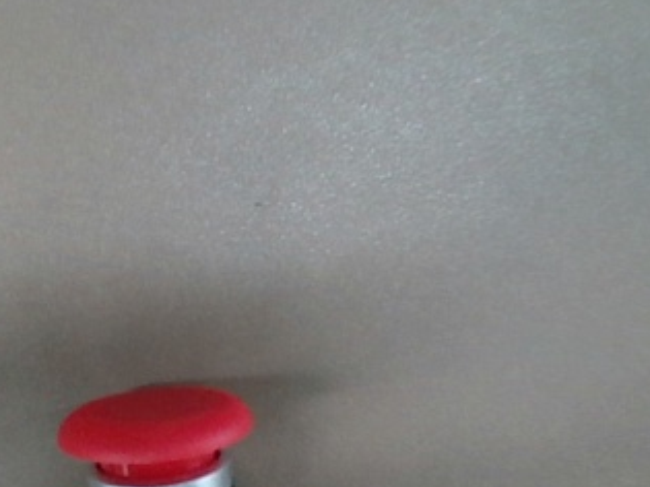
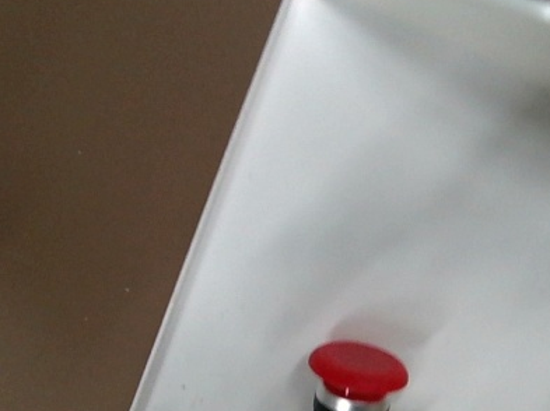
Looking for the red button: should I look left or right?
right
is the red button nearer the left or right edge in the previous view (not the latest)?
left
